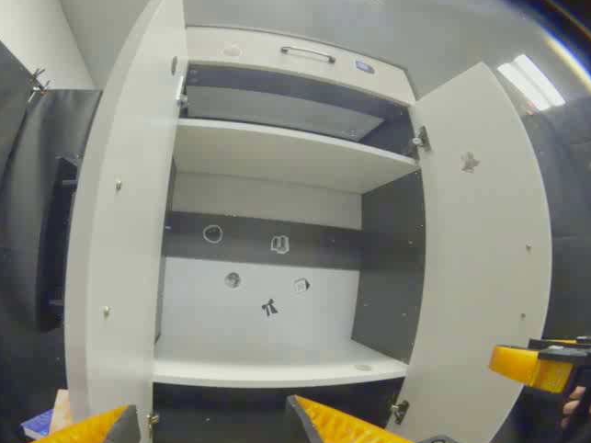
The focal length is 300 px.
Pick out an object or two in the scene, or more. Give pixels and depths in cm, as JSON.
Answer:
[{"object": "shoe cabinet", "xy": [289, 158], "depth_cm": 65.1}]

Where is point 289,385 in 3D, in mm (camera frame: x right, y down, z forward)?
(8, 287, 396)

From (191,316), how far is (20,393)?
651mm

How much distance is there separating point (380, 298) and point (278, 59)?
69.6cm

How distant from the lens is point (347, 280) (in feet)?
2.595

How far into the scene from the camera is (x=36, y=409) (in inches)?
16.86

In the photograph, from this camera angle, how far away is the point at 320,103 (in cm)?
74.8

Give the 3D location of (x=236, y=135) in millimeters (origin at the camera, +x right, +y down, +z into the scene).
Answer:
(-105, -193, 549)

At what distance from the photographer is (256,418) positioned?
531 millimetres

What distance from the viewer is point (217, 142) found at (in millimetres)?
572

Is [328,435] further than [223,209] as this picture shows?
No

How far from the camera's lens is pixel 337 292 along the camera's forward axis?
77.3 centimetres

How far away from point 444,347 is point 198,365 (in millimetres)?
447

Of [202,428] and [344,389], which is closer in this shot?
[202,428]

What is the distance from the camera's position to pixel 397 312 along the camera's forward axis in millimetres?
618

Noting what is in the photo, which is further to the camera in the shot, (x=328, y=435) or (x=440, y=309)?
(x=440, y=309)

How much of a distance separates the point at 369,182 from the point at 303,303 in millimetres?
400

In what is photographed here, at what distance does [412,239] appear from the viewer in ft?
2.099
